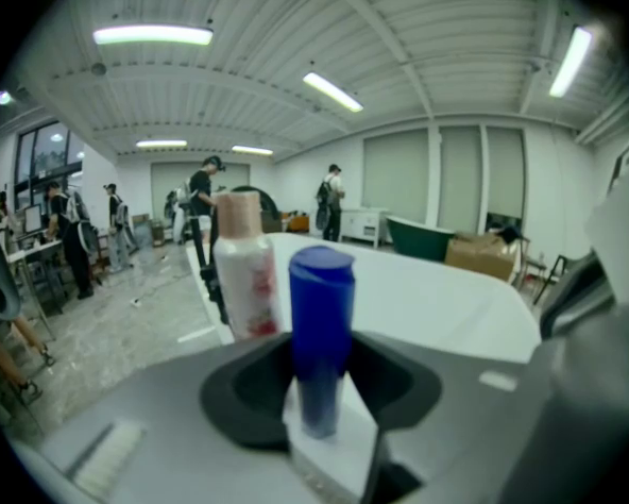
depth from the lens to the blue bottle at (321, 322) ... 0.07 m.
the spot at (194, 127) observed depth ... 2.66 m.
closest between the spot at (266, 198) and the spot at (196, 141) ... The spot at (266, 198).
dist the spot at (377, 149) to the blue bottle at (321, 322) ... 4.22 m.
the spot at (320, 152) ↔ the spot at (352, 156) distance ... 1.15 m.
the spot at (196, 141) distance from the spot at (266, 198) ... 5.37 m.
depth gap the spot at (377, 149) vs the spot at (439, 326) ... 2.96 m.
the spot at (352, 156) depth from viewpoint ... 3.68 m.
